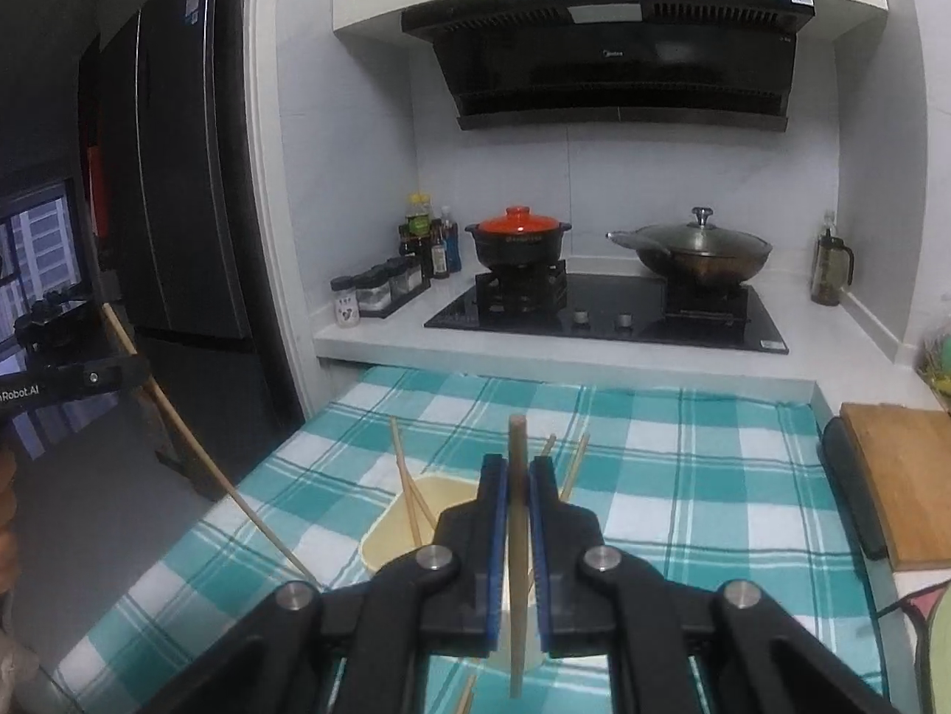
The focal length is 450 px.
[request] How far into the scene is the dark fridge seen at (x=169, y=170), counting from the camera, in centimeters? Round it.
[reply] 86cm
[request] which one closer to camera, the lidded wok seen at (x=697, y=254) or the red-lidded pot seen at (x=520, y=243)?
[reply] the lidded wok
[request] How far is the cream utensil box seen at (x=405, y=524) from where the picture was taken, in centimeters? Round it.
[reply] 40cm
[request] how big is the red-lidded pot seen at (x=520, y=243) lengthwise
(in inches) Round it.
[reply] 8in
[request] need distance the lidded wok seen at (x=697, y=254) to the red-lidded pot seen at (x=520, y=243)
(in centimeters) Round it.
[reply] 39cm
